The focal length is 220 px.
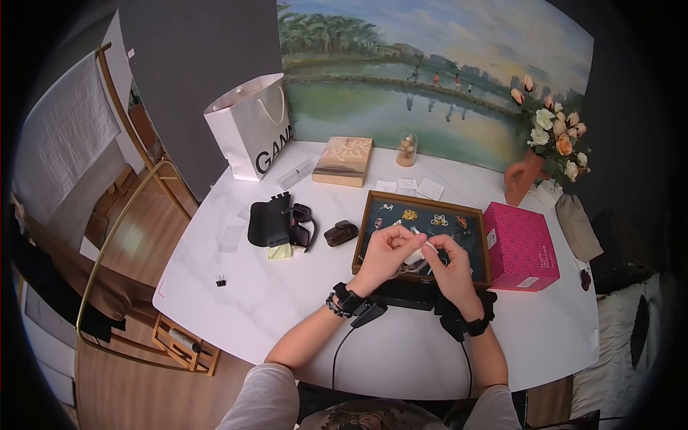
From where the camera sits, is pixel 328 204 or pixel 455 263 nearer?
pixel 455 263

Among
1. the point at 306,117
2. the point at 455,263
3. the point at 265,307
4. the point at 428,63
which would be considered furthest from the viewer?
the point at 306,117

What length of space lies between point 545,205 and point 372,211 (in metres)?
0.778

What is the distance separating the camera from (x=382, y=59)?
574 mm

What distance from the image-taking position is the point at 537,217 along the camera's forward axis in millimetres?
489

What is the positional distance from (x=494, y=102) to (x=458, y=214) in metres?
0.451

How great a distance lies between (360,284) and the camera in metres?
0.355

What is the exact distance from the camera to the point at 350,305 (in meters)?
0.355

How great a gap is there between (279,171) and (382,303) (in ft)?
1.994

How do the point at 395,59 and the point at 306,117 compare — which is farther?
the point at 306,117

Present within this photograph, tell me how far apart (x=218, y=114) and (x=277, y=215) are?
0.389m

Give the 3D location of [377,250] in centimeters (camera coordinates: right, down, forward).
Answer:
(5.2, 4.1, 36.1)

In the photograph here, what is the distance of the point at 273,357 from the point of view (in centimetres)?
35.3

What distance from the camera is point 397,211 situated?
62.1 cm

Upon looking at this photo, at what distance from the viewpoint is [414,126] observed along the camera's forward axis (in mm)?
746

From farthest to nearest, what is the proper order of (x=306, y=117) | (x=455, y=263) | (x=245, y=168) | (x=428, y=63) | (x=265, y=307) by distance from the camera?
(x=306, y=117), (x=245, y=168), (x=428, y=63), (x=265, y=307), (x=455, y=263)

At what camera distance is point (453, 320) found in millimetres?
346

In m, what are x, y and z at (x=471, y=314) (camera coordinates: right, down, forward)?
(0.208, 0.148, 0.303)

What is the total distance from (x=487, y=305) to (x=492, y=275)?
75mm

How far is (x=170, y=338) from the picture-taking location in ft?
2.843

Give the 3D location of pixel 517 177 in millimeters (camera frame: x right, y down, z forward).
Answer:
(616, -172, 605)

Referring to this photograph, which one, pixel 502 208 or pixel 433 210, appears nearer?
pixel 502 208

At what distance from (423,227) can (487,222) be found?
0.196m
